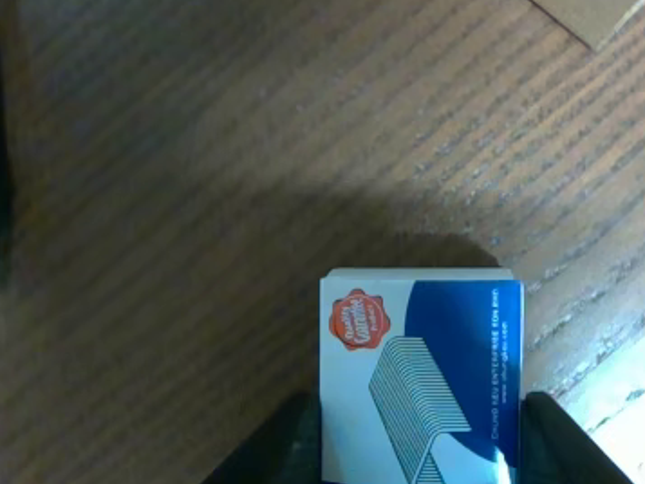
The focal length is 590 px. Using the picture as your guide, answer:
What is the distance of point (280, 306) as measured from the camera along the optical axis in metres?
0.10

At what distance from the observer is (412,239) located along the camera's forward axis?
0.330ft

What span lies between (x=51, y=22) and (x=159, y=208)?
40 mm

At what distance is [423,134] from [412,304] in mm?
33

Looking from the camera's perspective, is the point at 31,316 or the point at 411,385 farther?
the point at 31,316

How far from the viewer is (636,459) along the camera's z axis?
0.09 metres

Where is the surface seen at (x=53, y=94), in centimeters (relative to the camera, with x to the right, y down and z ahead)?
(-4.8, -2.7, 11.3)

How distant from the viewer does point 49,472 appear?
0.367 feet

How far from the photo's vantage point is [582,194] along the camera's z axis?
95mm

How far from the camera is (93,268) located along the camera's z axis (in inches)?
4.37

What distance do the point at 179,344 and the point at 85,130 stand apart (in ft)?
0.14

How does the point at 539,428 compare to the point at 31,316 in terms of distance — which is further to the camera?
the point at 31,316

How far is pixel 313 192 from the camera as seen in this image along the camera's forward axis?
10.4cm

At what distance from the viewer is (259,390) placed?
105 mm

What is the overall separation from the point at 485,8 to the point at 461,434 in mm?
71

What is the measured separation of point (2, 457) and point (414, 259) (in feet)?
0.26

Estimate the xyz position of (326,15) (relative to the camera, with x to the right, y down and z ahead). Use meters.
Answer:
(0.001, -0.040, 0.104)

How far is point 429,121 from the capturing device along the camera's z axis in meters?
0.10

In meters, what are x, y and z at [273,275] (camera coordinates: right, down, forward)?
(-0.008, 0.006, 0.105)
